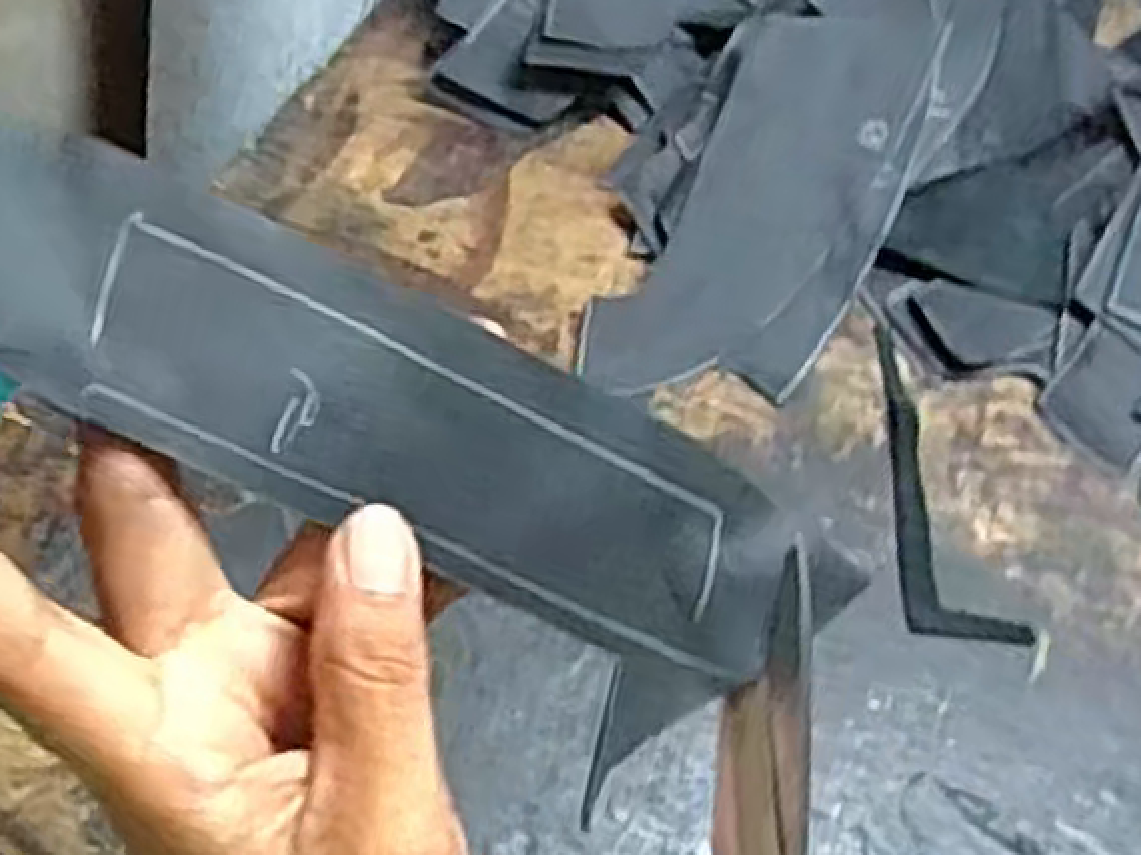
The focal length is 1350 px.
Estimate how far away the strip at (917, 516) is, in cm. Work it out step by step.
Edges: (873, 327), (1031, 654)
True size ~ 13.0 cm
Size in the image = sqrt((1031 - 873)**2 + (654 - 327)**2) = 363 px
Depth = focal length * true size / size in the image = 1350 * 13.0 / 363 = 48.3 cm
